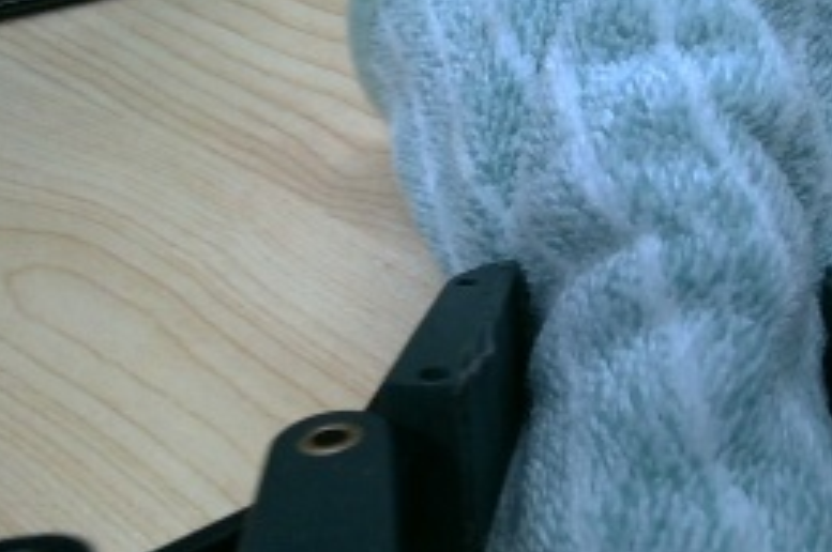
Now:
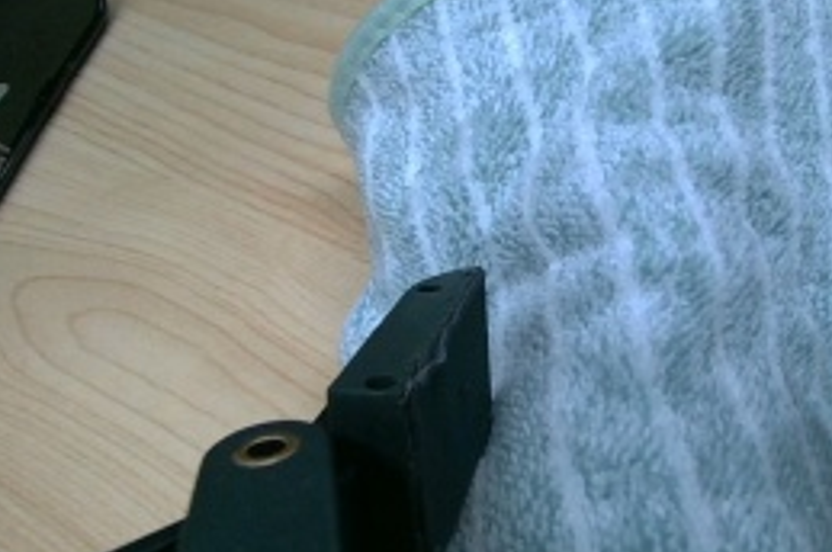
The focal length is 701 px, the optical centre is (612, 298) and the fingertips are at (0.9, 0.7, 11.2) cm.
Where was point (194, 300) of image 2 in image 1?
[146, 258]
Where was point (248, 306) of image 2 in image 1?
[206, 267]
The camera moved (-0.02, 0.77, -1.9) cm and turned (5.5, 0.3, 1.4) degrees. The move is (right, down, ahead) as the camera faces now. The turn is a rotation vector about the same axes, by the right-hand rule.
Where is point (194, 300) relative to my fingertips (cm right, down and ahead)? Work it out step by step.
Same point in image 1: (146, 258)
Lens distortion: small
Without the rotation = (146, 258) rotated by (-5.5, -0.3, -1.4) degrees = (141, 337)
Disparity in x = 141 − 194 = -53 px
Pixels from centre = 141 − 612 = -471 px
Depth = (focal length × move right − pixels from centre × move ahead) ÷ disparity = (701 × (-0.02) − (-471) × (-1.9)) ÷ (-53) = (-14.02 − 894.9) ÷ (-53) = -908.92 ÷ (-53) = 17.1 cm
Right of the camera = (x − centre x) × depth ÷ focal length = (194 − 612) × 17.1 ÷ 701 = -10.2 cm
Down from the camera = (y − centre y) × depth ÷ focal length = (300 − 298) × 17.1 ÷ 701 = 0.0 cm
Offset = (right, down, depth) − fingertips = (-10.2, 0.0, 17.1) − (0.9, 0.7, 11.2) = (-11.1, -0.7, 5.9) cm
Between the fingers? no
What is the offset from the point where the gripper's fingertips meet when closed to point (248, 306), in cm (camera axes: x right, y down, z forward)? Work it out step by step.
Same point in image 1: (206, 267)
Lens distortion: small
Without the rotation = (206, 267) rotated by (-5.5, -0.3, -1.4) degrees = (201, 344)
Disparity in x = 201 − 248 = -47 px
Pixels from centre = 201 − 612 = -411 px
Depth = (focal length × move right − pixels from centre × move ahead) ÷ disparity = (701 × (-0.02) − (-411) × (-1.9)) ÷ (-47) = (-14.02 − 780.9) ÷ (-47) = -794.92 ÷ (-47) = 16.9 cm
Right of the camera = (x − centre x) × depth ÷ focal length = (248 − 612) × 16.9 ÷ 701 = -8.8 cm
Down from the camera = (y − centre y) × depth ÷ focal length = (306 − 298) × 16.9 ÷ 701 = 0.2 cm
Offset = (right, down, depth) − fingertips = (-8.8, 0.2, 16.9) − (0.9, 0.7, 11.2) = (-9.7, -0.5, 5.7) cm
Between the fingers? no
